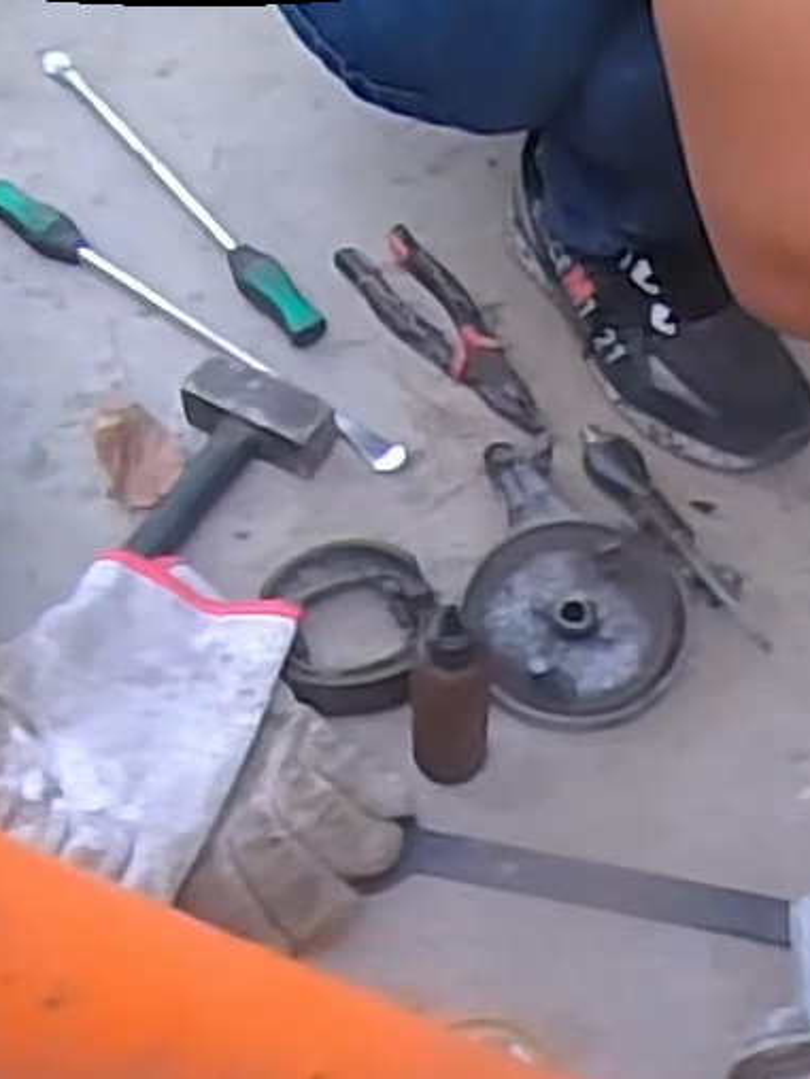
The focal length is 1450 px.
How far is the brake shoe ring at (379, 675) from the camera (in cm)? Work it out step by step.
Opposite edges: (348, 539), (348, 716)
Actual size ≈ 9.8 cm
Apparent size = 716 − 539 = 177 px
Depth = focal length × actual size ÷ apparent size = 1450 × 9.8 ÷ 177 = 80.3 cm
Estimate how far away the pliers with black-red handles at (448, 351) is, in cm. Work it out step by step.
Opposite edges: (352, 247), (541, 434)
Actual size ≈ 17.2 cm
Apparent size = √((541 − 352)² + (434 − 247)²) = 266 px
Depth = focal length × actual size ÷ apparent size = 1450 × 17.2 ÷ 266 = 93.8 cm
